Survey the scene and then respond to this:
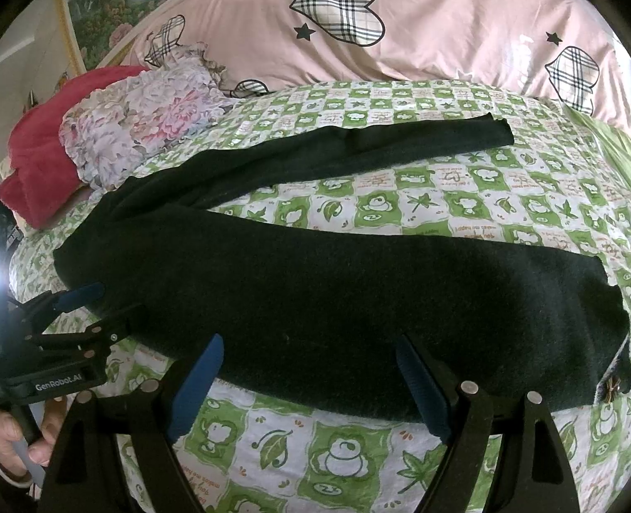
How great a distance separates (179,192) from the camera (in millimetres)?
291

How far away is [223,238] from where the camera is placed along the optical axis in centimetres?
20.5

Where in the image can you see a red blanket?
(42, 158)

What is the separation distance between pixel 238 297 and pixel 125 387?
13.0cm

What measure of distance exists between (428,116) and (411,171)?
17.5 centimetres

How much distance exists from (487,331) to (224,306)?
15.7cm

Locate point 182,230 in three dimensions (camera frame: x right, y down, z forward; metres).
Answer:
(-0.130, -0.026, 0.226)

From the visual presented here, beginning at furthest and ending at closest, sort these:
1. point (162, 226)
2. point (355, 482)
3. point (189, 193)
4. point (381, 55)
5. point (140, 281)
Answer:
point (381, 55), point (189, 193), point (162, 226), point (140, 281), point (355, 482)

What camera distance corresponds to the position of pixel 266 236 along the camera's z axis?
0.193 meters

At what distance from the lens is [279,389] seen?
0.396 ft

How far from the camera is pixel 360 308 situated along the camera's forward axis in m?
0.135

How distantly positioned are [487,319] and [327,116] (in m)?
0.376

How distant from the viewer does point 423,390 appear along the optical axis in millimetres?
76

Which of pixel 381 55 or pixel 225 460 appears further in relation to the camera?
pixel 381 55

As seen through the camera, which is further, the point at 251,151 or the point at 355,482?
the point at 251,151

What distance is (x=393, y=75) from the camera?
1.316 feet

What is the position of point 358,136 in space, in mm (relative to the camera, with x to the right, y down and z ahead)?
(57, -159, 308)

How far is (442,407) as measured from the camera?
2.44 inches
